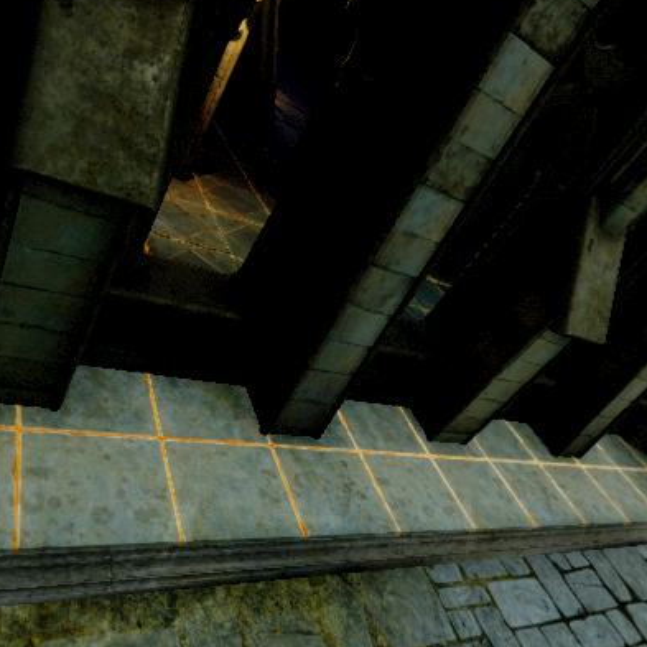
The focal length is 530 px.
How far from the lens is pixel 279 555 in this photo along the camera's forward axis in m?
4.26

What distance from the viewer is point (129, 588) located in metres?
3.45

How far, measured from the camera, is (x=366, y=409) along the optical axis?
6.37m

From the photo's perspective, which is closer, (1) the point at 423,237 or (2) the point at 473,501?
(1) the point at 423,237

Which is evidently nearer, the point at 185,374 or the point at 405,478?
the point at 185,374

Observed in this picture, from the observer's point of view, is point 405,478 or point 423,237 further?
point 405,478

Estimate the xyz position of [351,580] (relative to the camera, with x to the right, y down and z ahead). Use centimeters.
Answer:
(23, 227, 463)

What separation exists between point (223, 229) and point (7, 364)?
3.67 metres

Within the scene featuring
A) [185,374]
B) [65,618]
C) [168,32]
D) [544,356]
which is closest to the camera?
[168,32]

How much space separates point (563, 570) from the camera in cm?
656

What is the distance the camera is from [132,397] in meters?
4.44

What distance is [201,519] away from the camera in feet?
12.8

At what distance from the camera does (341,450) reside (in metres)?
5.49

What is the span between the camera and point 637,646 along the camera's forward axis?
6.21 m

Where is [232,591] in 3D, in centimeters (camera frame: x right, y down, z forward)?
(-70, 206, 390)

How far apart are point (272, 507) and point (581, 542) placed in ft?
15.6

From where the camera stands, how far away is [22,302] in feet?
10.5

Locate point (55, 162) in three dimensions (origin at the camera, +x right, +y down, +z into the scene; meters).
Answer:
(-1.37, -0.82, 2.55)

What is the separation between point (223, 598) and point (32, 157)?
10.7 ft

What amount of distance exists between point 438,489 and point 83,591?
12.7 feet

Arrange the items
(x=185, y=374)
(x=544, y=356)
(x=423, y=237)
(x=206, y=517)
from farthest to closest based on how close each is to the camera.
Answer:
(x=544, y=356)
(x=185, y=374)
(x=423, y=237)
(x=206, y=517)

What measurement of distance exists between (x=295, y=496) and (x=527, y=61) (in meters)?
3.78

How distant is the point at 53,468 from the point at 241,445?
1.69 meters
